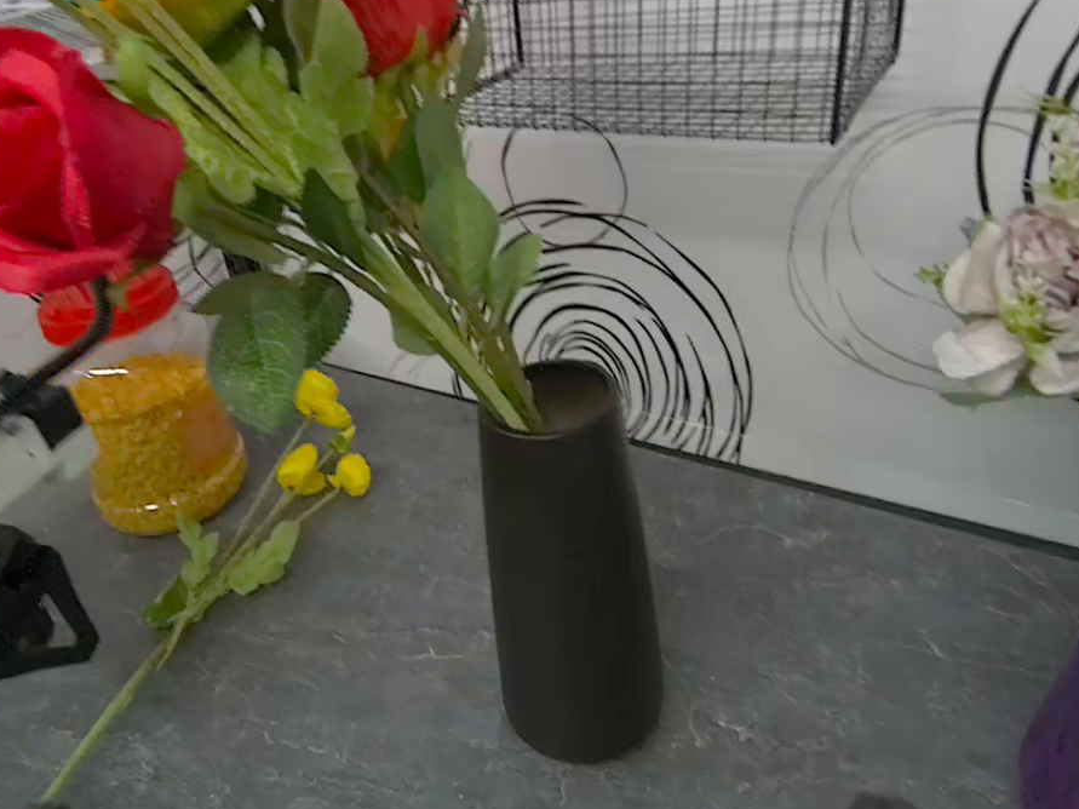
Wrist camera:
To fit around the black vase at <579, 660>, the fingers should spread 3 inches.
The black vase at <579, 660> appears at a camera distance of 17 inches.
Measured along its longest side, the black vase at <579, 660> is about 8 inches.
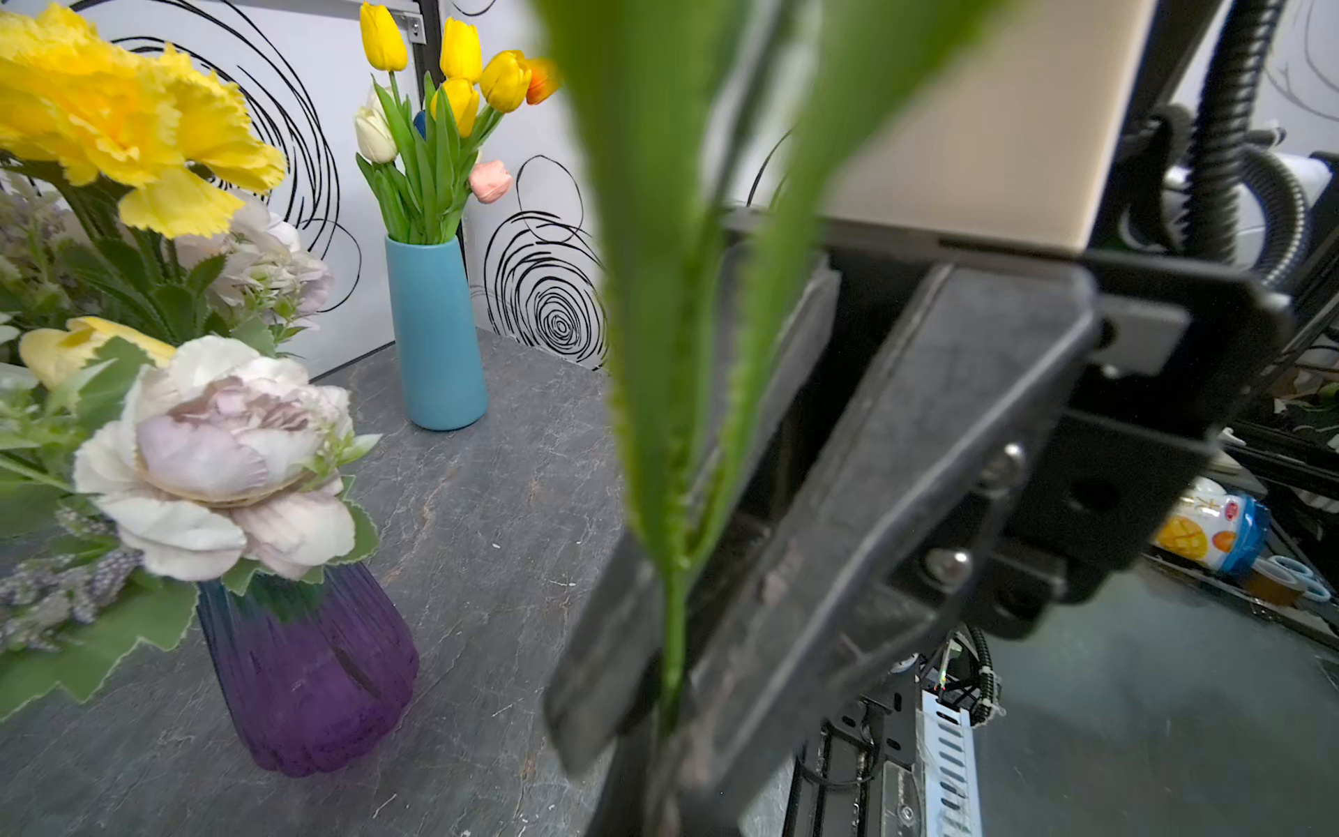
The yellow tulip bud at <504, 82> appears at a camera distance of 14 inches.
